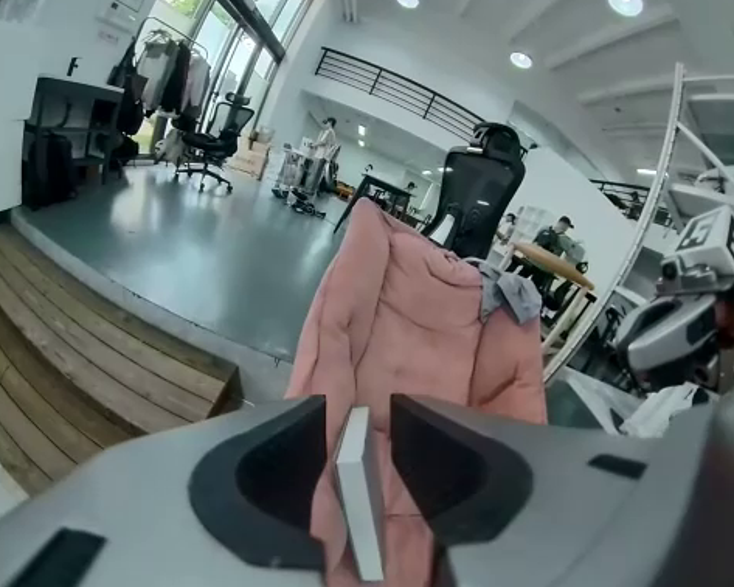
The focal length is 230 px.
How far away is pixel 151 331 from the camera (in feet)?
2.190

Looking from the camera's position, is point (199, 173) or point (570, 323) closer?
point (570, 323)

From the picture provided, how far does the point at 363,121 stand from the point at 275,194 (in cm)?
440.4

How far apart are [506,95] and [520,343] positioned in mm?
7397

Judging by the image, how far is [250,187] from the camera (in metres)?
3.017

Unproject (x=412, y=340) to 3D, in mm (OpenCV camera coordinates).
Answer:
(122, 129, 625)

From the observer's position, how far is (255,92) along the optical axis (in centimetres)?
344.7

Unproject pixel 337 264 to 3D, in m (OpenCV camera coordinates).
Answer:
(-0.062, -0.060, 0.483)

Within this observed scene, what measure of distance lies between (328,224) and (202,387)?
2531 millimetres

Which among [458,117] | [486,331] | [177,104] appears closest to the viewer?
[486,331]

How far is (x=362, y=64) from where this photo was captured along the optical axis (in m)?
4.394

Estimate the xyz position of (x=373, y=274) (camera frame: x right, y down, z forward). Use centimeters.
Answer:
(1.5, -4.5, 54.5)

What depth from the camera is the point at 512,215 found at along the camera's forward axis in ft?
15.514

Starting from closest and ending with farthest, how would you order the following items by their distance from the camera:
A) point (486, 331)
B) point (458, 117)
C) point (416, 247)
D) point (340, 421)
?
point (340, 421) → point (416, 247) → point (486, 331) → point (458, 117)

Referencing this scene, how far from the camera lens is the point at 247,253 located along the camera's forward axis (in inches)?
52.37

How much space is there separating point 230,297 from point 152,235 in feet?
2.300

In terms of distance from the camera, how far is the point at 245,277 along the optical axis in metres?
1.113

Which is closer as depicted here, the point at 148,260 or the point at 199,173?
the point at 148,260

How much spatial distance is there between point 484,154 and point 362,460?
1.285m

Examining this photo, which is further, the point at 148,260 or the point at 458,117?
the point at 458,117

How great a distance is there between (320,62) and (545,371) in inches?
294.00

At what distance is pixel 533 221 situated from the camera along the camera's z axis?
4366mm

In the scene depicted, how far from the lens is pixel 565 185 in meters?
3.926
